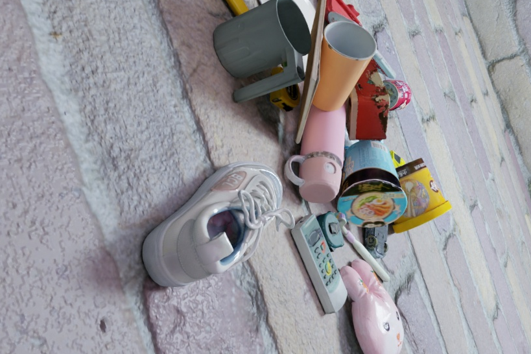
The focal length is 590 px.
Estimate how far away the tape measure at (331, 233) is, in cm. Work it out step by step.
Edge pixels: (325, 213), (339, 247)
True span across the view ~ 5.5 cm
Span in pixels = sqrt((339 - 325)**2 + (247 - 213)**2) = 37 px
Depth = focal length * true span / span in pixels = 590 * 5.5 / 37 = 87.7 cm
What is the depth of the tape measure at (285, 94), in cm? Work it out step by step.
Edge pixels: (282, 67), (282, 110)
True span across the view ~ 6.3 cm
Span in pixels = 110 - 67 = 43 px
Depth = focal length * true span / span in pixels = 590 * 6.3 / 43 = 86.4 cm
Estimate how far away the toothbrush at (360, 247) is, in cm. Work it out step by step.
Edge pixels: (336, 214), (387, 282)
True span across the view ~ 13.8 cm
Span in pixels = sqrt((387 - 336)**2 + (282 - 214)**2) = 85 px
Depth = focal length * true span / span in pixels = 590 * 13.8 / 85 = 95.8 cm
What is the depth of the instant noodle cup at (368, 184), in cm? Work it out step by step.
Edge pixels: (371, 140), (371, 227)
True span across the view ~ 14.5 cm
Span in pixels = 227 - 140 = 87 px
Depth = focal length * true span / span in pixels = 590 * 14.5 / 87 = 98.3 cm
